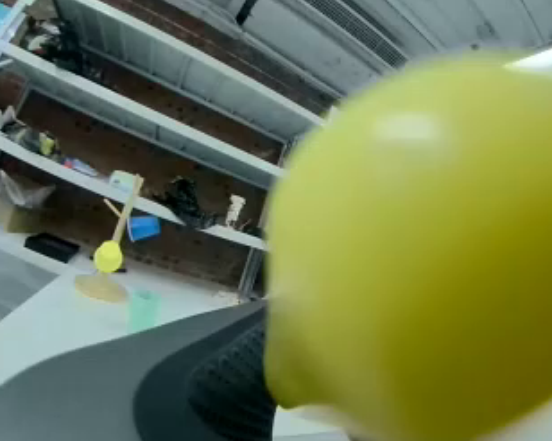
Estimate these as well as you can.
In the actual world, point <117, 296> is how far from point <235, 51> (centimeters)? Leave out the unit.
209.1
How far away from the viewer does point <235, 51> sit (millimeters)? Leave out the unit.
2001
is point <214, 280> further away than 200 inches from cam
No
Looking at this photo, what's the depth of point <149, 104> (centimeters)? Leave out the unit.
176.5
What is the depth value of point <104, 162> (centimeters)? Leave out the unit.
169.7
